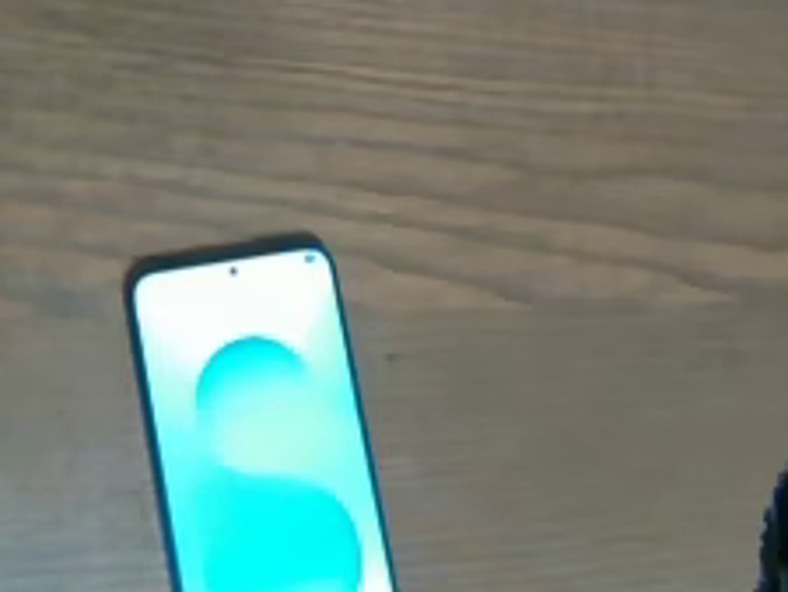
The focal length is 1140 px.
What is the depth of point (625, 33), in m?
0.480
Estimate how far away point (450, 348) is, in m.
0.419
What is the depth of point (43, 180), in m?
0.384
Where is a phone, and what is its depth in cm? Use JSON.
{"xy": [267, 481], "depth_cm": 37.7}
